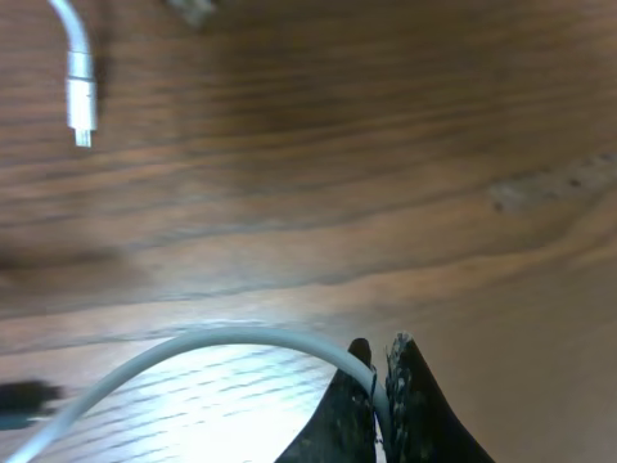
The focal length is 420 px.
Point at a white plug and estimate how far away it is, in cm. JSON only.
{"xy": [80, 95], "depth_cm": 14.9}
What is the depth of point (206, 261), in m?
0.168
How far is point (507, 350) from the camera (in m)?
0.213
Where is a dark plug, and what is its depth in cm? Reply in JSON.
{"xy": [1, 401], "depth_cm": 15.5}
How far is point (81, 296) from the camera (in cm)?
15.8
